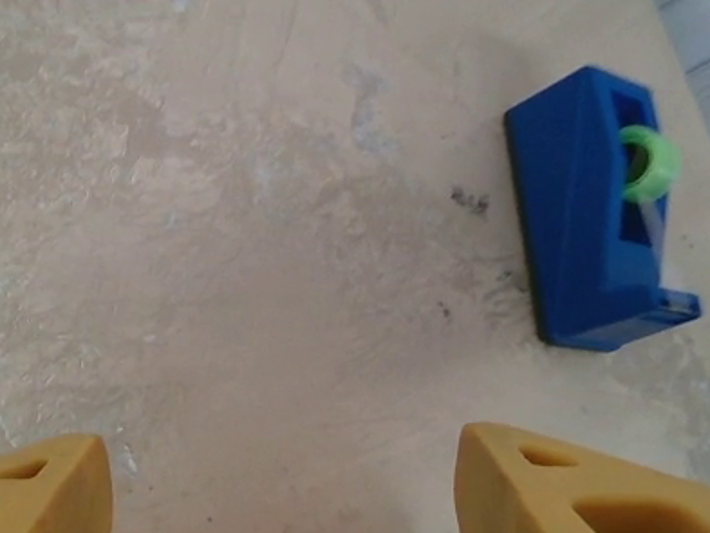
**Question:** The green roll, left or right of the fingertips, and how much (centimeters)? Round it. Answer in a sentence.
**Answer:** Relative to the jaws, the side-to-side position of the green roll is 21 cm to the right.

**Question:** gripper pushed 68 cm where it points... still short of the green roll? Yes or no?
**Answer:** no

